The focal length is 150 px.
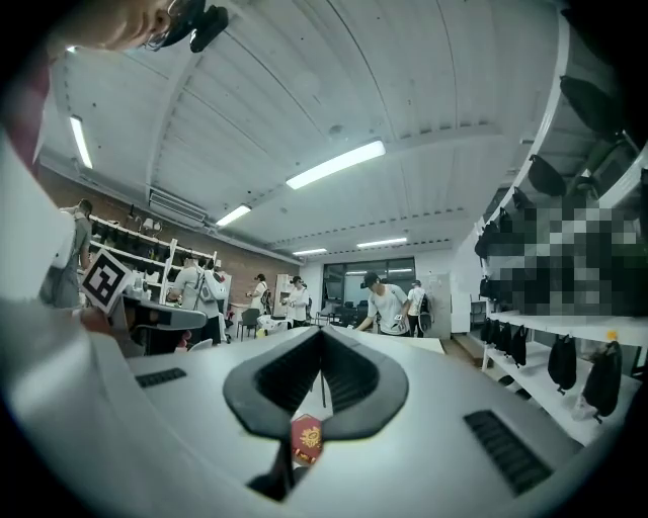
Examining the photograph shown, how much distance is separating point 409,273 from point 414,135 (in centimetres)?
402.5

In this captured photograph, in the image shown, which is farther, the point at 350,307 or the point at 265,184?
the point at 350,307

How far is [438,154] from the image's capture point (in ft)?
4.746

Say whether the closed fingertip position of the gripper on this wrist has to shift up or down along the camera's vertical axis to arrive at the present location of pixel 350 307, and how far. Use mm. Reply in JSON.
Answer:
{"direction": "down", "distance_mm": 1682}

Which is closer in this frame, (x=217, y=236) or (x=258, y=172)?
(x=258, y=172)

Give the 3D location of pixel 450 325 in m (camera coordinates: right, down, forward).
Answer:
(3.269, 1.858, 3.031)

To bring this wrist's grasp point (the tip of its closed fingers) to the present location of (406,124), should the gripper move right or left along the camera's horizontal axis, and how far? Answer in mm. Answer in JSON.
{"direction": "right", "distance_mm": 893}

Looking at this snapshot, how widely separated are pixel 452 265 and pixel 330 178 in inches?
160.40

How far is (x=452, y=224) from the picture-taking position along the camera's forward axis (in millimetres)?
2936

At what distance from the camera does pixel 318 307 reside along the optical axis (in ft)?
16.926

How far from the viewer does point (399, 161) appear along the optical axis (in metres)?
1.697

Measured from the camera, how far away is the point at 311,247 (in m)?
4.711

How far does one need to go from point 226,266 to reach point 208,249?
70.3 cm

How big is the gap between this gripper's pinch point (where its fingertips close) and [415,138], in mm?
2037

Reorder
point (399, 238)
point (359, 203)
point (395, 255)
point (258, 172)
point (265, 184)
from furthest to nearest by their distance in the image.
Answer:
point (395, 255)
point (399, 238)
point (359, 203)
point (265, 184)
point (258, 172)

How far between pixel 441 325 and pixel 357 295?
267.5cm

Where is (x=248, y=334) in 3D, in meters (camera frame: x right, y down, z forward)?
(-1.954, 2.150, 3.523)

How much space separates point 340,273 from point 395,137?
4.397 meters

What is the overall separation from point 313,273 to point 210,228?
3594 mm

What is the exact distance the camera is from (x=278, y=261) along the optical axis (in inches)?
219.69

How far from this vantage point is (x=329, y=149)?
1657 millimetres

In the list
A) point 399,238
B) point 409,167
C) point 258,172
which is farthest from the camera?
point 399,238

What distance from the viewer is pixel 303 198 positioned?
269.1 cm

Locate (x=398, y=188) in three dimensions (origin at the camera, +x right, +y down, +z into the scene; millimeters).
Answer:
(1217, -1037, 2203)

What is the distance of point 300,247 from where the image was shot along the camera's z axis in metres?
4.772

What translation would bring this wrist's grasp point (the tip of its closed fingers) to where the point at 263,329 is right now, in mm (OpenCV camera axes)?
(-906, 1131, 2032)

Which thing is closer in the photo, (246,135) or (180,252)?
(246,135)
